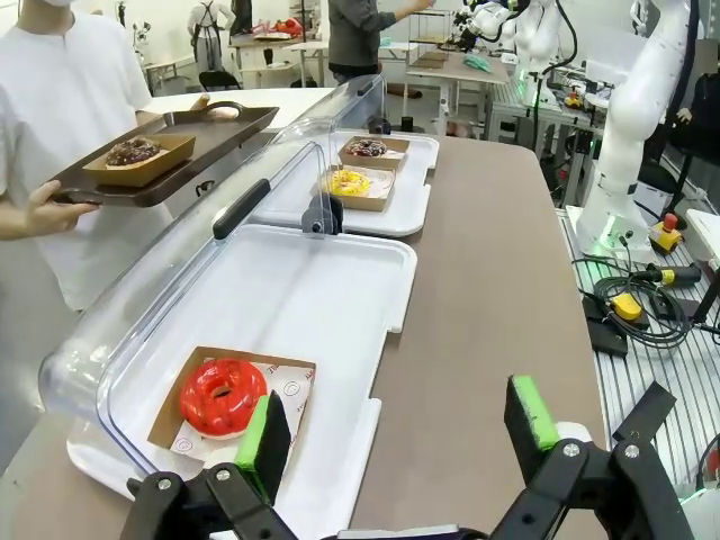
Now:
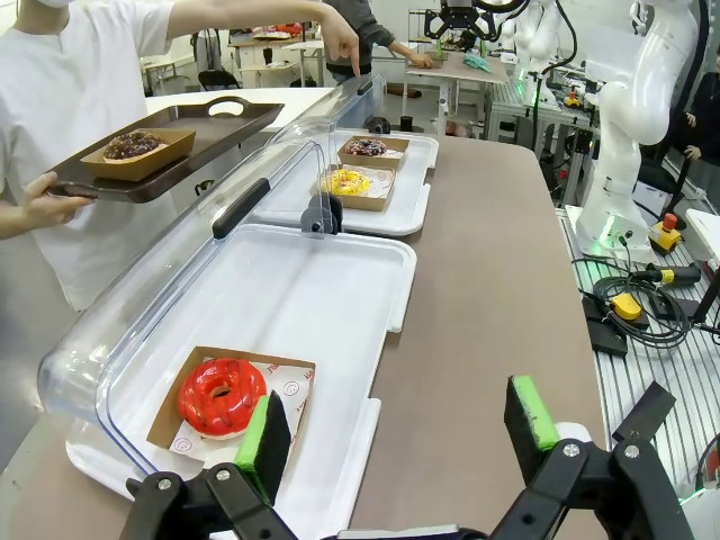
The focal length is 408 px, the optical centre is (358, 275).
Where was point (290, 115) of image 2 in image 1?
[291, 116]
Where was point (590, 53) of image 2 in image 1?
[590, 53]
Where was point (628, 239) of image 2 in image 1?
[628, 239]
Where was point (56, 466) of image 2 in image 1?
[57, 466]
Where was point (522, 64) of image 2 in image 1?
[522, 64]
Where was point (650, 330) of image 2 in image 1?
[651, 330]
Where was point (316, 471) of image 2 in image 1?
[317, 471]
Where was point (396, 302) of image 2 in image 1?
[396, 302]
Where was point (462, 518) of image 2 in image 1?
[462, 518]
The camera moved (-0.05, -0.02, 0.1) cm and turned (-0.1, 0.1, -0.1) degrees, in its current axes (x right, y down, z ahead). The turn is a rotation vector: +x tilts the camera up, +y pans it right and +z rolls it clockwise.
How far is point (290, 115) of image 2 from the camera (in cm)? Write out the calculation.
Same point in image 1: (291, 116)
Lens distortion: too large to triangulate
Depth by eye: about 125.9 cm
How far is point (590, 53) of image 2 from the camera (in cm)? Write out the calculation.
Same point in image 1: (590, 53)
Lens distortion: too large to triangulate
Depth by eye: about 208.0 cm
